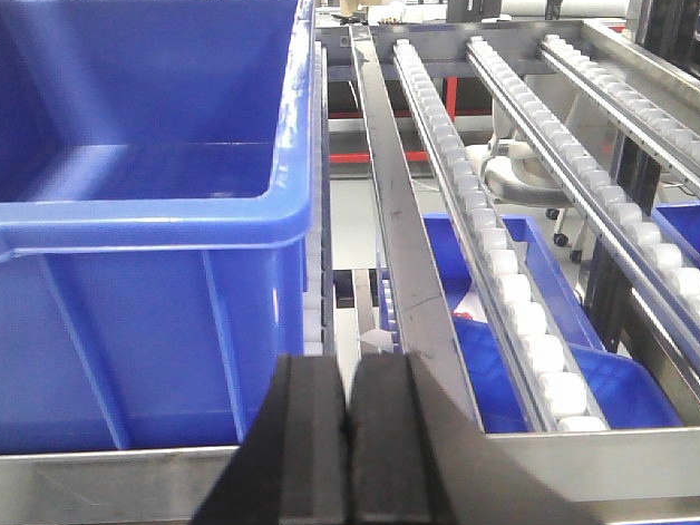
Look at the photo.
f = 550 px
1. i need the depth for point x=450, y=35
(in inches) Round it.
41
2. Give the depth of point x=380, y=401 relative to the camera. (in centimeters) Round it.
10
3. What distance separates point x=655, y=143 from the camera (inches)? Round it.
28
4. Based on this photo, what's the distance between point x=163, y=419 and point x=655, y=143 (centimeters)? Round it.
68
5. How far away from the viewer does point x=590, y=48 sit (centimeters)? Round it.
103
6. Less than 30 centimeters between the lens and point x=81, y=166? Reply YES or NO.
NO
